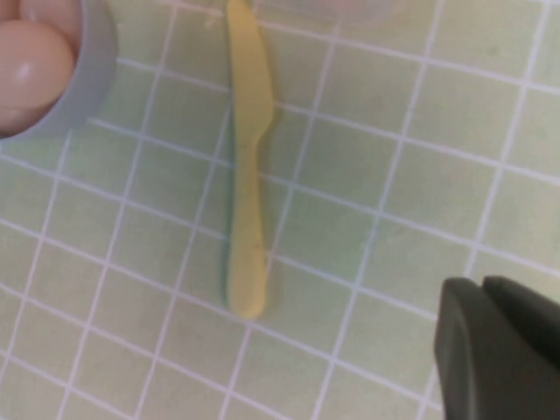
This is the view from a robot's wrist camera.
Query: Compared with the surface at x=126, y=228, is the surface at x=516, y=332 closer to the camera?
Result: Yes.
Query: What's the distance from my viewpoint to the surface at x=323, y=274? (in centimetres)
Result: 27.9
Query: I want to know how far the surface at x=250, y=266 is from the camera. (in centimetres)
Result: 28.7
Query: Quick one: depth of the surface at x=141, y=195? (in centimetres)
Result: 31.2
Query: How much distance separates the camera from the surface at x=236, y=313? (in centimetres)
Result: 29.1
